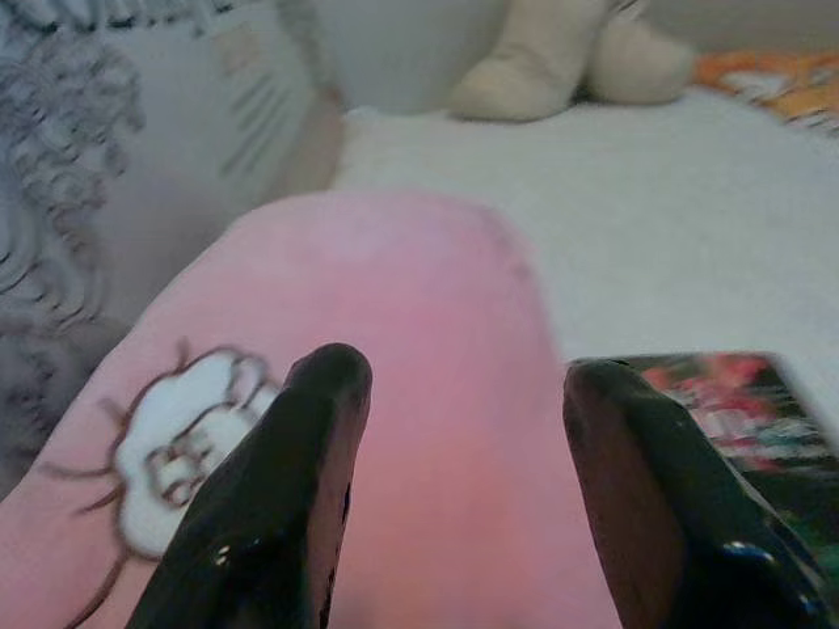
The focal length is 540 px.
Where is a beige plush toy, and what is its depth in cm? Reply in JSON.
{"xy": [557, 46], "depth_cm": 96.9}
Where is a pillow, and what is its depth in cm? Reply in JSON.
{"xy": [159, 118], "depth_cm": 38.5}
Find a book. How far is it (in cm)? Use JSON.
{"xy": [741, 399], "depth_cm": 35.5}
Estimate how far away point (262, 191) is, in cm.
56.5
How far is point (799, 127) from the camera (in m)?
0.83
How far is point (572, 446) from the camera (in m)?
0.10
